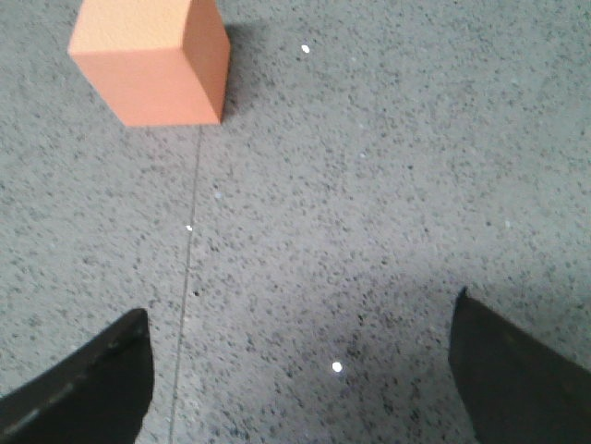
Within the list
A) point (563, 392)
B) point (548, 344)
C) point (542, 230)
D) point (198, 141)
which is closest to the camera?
point (563, 392)

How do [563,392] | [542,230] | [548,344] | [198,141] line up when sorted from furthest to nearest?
[198,141] → [542,230] → [548,344] → [563,392]

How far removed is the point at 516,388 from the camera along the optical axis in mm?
85

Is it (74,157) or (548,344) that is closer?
(548,344)

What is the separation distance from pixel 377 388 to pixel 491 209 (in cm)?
10.6

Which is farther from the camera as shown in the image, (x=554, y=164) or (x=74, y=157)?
(x=74, y=157)

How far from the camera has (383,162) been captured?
0.827 ft

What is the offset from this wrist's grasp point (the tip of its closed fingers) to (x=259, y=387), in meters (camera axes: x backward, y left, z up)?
(-0.095, 0.018, -0.049)

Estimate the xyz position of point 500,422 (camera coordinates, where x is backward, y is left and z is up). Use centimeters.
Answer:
(-9.2, -4.2, -4.2)

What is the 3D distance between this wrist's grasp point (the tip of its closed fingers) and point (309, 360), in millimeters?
104

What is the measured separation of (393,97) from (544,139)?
0.275ft

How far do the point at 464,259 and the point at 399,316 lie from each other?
1.71 inches

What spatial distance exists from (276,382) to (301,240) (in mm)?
70

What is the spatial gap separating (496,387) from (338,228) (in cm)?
14.9

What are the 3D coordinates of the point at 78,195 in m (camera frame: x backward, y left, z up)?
(-0.266, 0.125, 0.009)

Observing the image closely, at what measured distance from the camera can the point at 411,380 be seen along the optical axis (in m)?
0.205

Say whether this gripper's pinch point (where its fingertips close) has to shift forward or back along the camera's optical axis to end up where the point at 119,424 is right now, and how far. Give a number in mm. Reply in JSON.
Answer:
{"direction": "back", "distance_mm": 21}

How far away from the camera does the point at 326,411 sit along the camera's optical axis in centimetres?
20.4

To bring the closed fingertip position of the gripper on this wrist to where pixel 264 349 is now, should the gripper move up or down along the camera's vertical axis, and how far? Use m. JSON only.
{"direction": "down", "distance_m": 0.034}

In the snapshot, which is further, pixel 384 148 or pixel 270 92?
pixel 270 92

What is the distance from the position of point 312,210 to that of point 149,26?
0.408 ft

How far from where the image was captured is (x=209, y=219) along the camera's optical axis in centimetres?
25.0

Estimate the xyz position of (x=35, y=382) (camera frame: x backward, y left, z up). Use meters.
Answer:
(-0.081, 0.045, -0.030)

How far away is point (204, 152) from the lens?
26.9 centimetres

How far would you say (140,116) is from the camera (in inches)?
10.72

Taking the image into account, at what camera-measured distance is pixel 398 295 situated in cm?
22.1

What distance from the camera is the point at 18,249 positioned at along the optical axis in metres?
0.256
